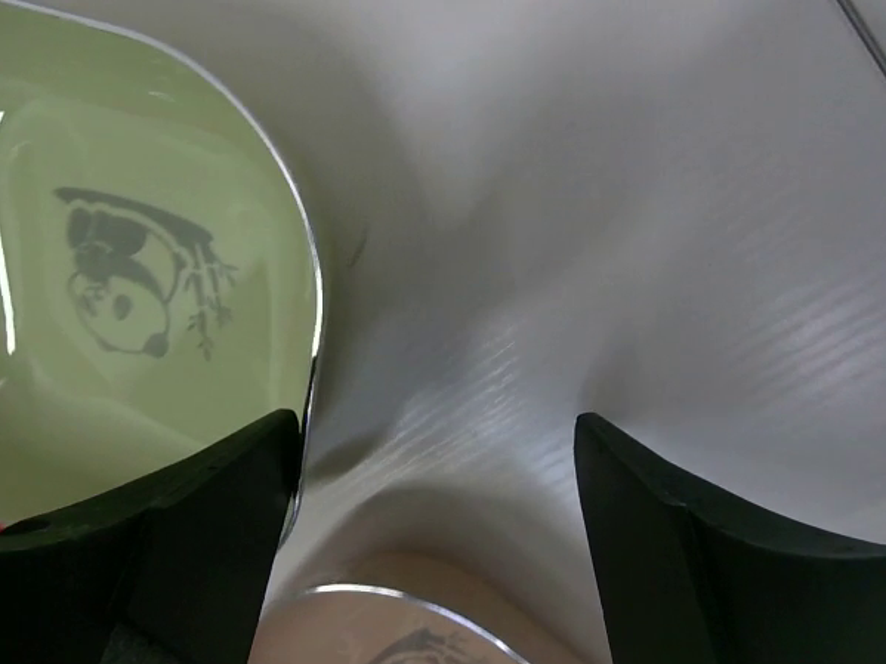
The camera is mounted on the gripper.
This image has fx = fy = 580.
Question: Is it true that the part of the green panda dish at (104, 280) is anywhere but the left half of the image?
A) yes
B) no
Answer: B) no

Question: Moving the green panda dish at (104, 280) away from the photo's centre by pulling: which side is the puller on, right or left?
A) right
B) left
Answer: B) left

